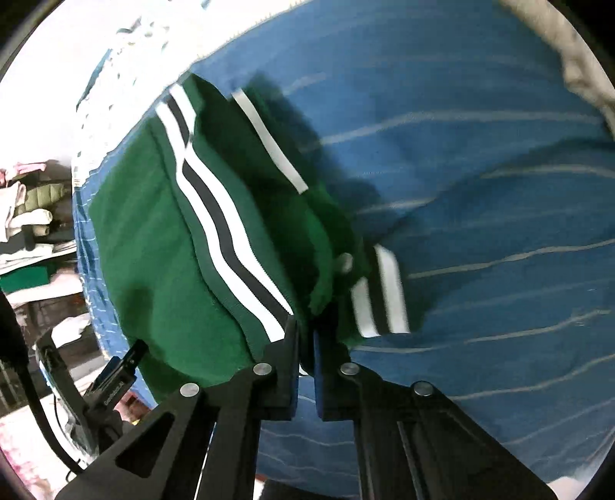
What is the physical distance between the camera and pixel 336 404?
0.204ft

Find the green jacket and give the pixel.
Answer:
(153, 246)

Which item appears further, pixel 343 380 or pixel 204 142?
pixel 204 142

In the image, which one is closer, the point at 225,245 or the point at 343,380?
the point at 343,380

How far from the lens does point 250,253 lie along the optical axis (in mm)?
132

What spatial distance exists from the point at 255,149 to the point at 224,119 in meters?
0.033

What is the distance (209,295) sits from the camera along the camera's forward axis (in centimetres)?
16.9

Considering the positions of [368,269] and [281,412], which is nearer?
[281,412]

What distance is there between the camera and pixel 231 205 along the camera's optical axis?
0.131 m

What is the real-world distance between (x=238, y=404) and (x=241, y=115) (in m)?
0.164

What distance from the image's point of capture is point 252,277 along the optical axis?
5.41 inches

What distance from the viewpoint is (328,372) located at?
0.076 meters

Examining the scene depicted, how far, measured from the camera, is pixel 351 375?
0.072m

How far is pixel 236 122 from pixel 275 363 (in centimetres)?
14.5

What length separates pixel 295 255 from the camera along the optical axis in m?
0.132

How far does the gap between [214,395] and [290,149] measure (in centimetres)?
13.8

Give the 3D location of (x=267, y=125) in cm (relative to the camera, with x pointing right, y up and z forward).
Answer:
(-2.6, 8.9, 13.8)

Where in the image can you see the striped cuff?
[380, 300]

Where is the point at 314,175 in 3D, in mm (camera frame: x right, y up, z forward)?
(5, 52, 138)
